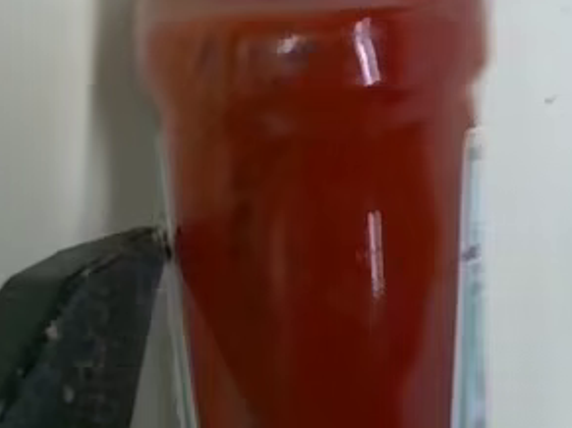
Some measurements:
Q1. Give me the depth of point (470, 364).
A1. 4.1 inches

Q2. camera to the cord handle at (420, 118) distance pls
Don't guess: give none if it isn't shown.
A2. none

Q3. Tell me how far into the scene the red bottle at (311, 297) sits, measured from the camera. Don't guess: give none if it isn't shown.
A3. 3.4 inches

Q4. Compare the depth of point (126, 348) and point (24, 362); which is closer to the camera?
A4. point (24, 362)

